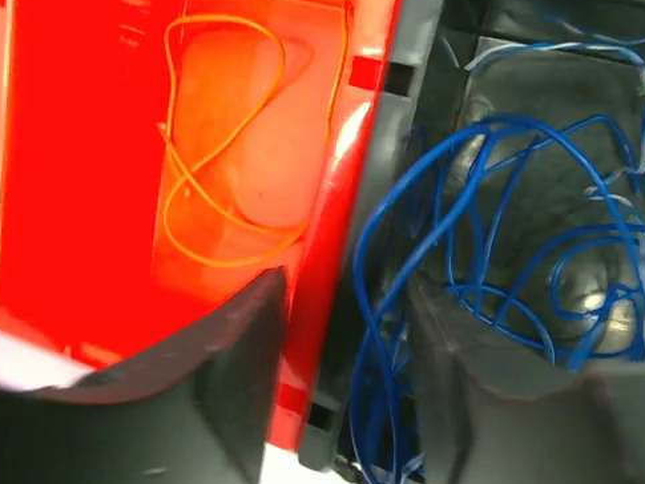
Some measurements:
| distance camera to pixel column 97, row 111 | 190 mm |
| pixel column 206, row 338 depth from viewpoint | 95 mm |
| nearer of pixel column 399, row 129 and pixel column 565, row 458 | pixel column 565, row 458 |
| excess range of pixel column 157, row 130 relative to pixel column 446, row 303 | 111 mm |
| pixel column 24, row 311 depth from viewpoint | 183 mm |
